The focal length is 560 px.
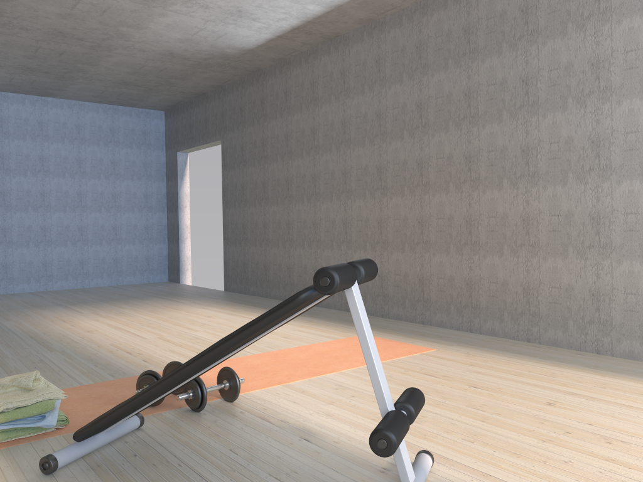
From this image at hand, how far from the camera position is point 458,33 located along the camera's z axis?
175 inches

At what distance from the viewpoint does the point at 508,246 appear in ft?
13.6

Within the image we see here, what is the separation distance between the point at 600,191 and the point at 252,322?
2805 millimetres

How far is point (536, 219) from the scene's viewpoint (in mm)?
3951

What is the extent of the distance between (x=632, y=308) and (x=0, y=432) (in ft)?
11.4

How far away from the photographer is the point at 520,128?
4.03 m

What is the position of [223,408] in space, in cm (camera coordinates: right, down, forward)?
(-47, 80, 267)

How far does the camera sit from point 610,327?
3568 mm

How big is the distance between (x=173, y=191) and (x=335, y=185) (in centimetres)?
402

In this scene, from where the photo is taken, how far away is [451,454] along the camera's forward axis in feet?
6.86

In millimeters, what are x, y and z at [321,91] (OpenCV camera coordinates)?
(3, -1558, 5818)

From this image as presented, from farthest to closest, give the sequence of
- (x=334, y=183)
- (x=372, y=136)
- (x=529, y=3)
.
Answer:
(x=334, y=183) > (x=372, y=136) > (x=529, y=3)

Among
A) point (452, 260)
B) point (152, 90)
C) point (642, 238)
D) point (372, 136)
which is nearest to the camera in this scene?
point (642, 238)

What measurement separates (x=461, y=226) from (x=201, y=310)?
285cm

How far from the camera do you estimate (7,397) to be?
7.72ft

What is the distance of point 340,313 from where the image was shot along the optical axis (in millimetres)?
5502

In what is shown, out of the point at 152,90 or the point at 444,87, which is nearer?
the point at 444,87

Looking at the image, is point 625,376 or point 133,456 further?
point 625,376

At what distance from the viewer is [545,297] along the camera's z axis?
3.91 metres

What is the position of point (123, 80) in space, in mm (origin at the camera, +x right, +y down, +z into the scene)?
(-2534, -2052, 7121)

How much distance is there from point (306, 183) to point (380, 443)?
470 centimetres

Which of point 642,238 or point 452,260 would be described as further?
point 452,260

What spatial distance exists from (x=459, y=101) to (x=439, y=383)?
2.40 meters
